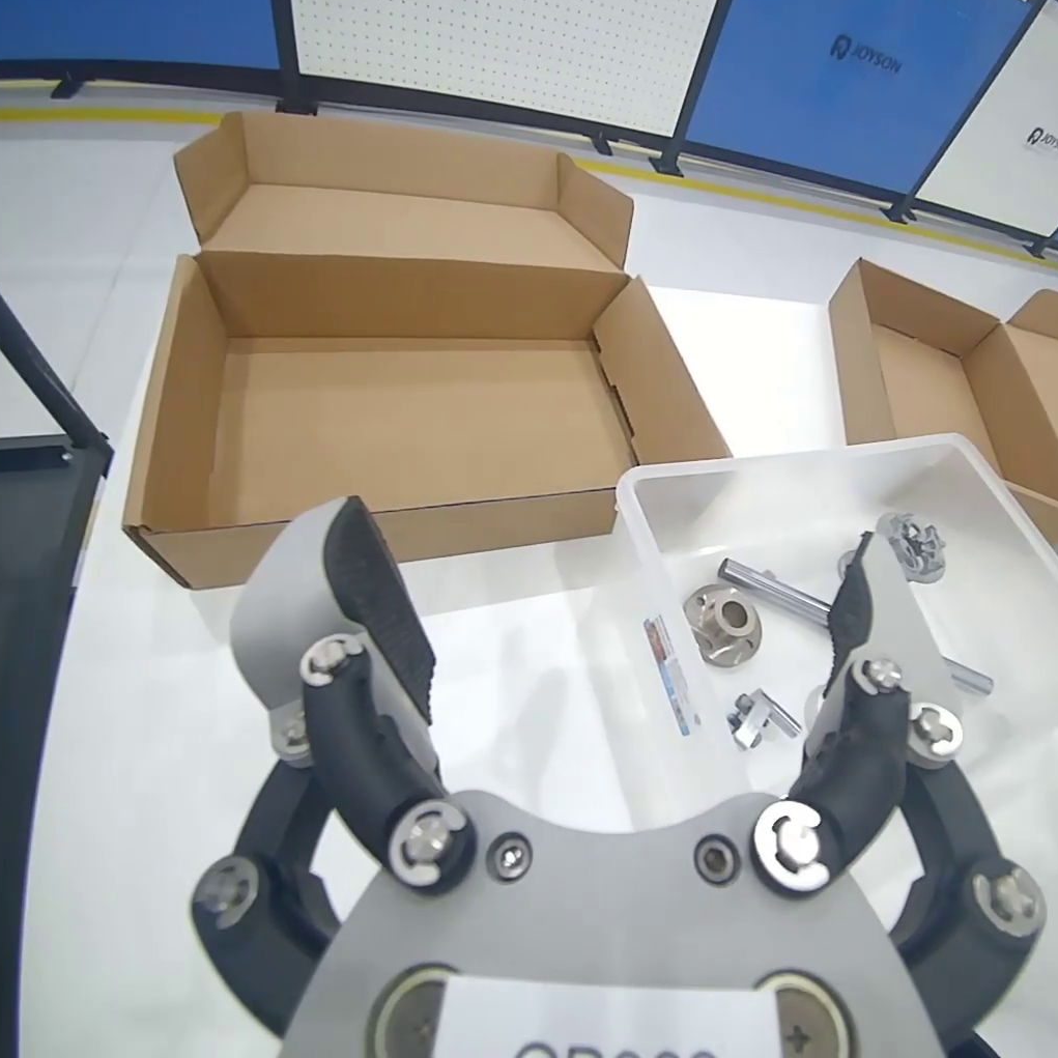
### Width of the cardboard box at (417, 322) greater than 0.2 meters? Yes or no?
yes

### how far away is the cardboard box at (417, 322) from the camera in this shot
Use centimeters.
Somewhere near 39.9 centimeters.

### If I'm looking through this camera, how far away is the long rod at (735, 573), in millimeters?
352 millimeters from the camera.

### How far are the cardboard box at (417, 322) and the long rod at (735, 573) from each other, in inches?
I'd say 12.5 inches.

